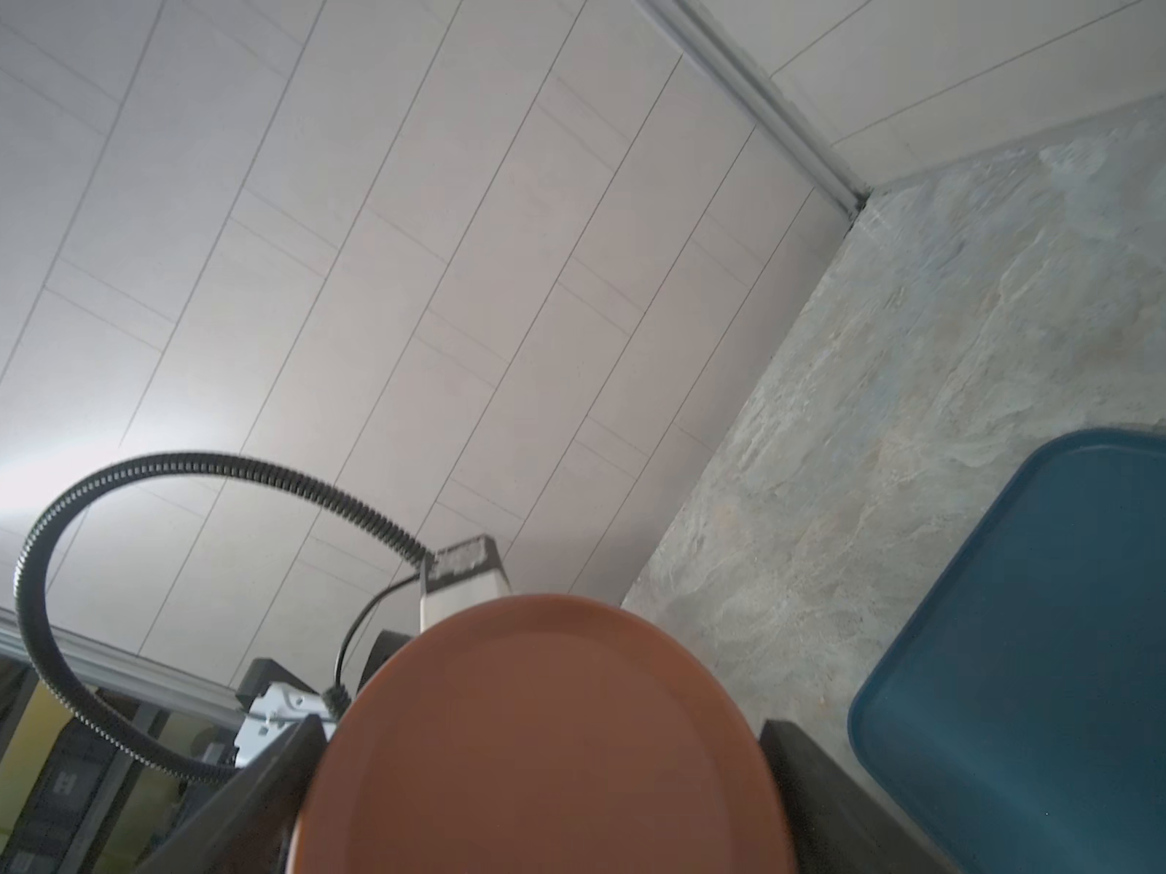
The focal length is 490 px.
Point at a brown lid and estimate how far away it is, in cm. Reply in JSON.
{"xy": [544, 741], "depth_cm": 8.3}
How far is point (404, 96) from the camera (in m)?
0.583
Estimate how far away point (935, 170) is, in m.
0.577
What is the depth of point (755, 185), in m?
0.677
